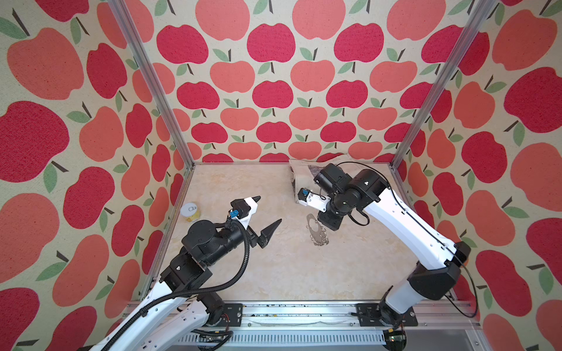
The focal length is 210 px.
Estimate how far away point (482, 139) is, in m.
0.723
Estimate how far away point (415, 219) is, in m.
0.444
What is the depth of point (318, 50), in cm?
85.2
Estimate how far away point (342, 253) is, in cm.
90.5
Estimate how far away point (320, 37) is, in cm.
82.4
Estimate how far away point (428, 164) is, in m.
0.988
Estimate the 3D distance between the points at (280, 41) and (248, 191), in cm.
68.1
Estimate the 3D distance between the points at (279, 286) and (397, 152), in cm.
94.9
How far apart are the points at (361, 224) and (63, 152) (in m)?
0.788
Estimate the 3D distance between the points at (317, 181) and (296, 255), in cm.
45.0
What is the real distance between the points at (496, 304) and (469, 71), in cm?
79.3
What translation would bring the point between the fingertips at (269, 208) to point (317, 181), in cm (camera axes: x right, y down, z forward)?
12.8, -7.5, -3.4
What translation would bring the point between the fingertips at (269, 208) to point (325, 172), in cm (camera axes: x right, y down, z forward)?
14.3, -9.8, -6.1
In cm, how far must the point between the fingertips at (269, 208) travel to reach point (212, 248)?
19.3
